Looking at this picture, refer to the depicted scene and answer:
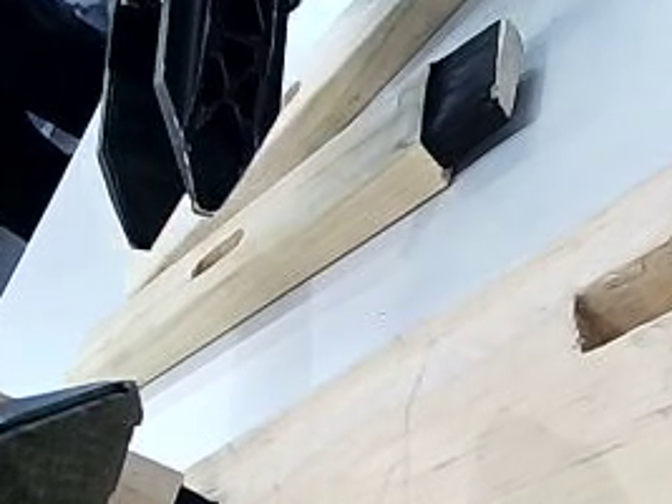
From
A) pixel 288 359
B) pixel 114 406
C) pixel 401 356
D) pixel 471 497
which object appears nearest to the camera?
pixel 114 406

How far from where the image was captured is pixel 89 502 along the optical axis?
0.297 feet

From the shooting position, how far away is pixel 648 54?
193 millimetres

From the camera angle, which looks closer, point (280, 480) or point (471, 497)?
point (471, 497)

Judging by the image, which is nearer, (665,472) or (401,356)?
(665,472)

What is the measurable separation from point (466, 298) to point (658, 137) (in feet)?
0.19

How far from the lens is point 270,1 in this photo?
0.23 m

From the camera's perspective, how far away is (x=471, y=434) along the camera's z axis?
0.14 meters

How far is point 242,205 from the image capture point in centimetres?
31.7

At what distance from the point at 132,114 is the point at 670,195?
0.533 feet

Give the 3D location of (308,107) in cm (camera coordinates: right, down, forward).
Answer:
(-0.9, -5.5, 31.4)

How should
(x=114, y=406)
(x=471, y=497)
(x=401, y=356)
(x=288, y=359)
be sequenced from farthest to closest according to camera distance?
(x=288, y=359) > (x=401, y=356) > (x=471, y=497) > (x=114, y=406)

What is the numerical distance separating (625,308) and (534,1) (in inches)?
5.80

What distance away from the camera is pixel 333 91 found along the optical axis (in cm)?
30.7

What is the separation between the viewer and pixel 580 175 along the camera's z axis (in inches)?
7.25

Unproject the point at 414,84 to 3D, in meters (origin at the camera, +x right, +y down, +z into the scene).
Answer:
(0.026, -0.053, 0.253)

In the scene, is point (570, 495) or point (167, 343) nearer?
point (570, 495)

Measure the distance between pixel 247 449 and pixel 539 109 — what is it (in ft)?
0.41

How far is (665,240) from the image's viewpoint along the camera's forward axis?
13.3 cm

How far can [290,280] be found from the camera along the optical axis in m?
0.27

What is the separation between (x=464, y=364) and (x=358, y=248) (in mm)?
102

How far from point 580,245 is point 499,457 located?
1.86 inches

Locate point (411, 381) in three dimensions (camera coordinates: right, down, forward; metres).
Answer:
(0.017, 0.029, 0.169)
